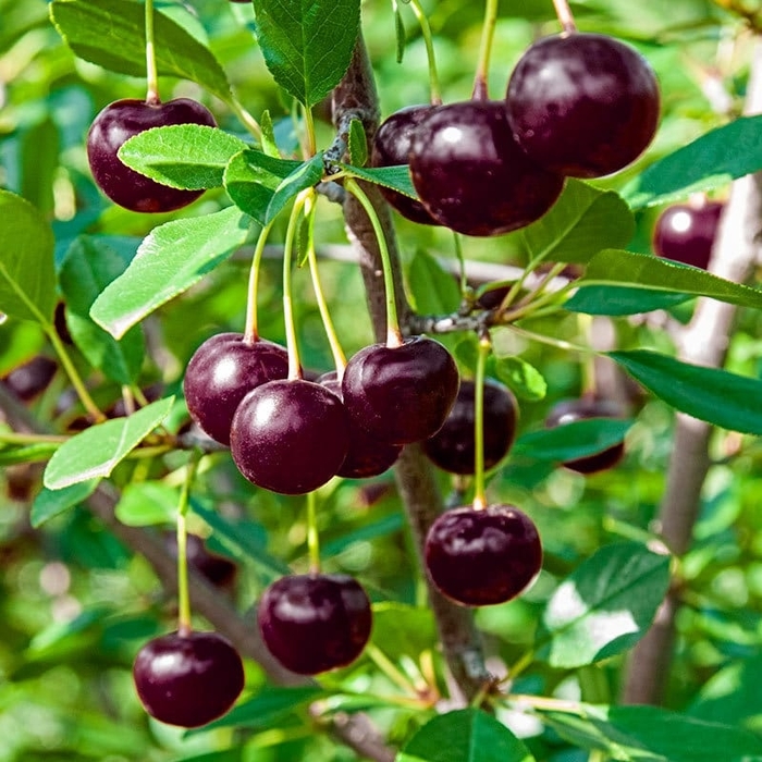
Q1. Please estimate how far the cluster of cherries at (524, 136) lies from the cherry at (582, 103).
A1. 0.011 m.

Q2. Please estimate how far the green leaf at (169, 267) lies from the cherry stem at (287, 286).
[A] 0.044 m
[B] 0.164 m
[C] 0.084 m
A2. [A]

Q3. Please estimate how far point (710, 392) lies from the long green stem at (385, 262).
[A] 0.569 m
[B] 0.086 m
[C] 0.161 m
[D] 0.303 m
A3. [B]

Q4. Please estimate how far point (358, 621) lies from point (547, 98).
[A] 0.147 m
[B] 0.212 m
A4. [A]

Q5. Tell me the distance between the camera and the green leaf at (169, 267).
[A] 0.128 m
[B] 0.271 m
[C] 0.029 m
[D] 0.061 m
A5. [B]

